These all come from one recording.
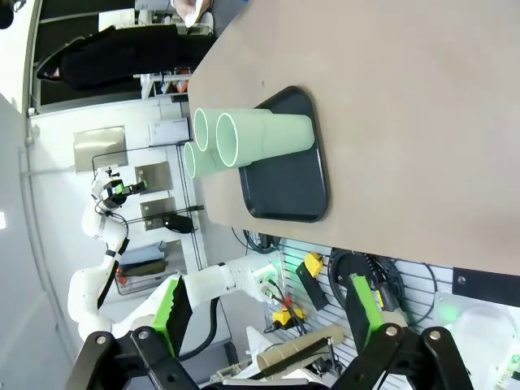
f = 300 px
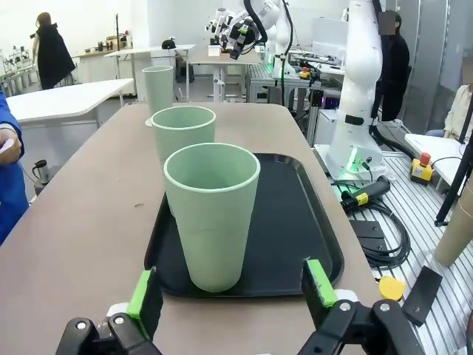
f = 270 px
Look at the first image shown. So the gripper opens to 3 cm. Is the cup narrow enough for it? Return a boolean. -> False
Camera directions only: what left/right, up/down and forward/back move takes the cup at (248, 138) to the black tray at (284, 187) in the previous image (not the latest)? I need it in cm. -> Right 6.9 cm, down 6.3 cm, forward 19.2 cm
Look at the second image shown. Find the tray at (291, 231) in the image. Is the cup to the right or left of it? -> Left
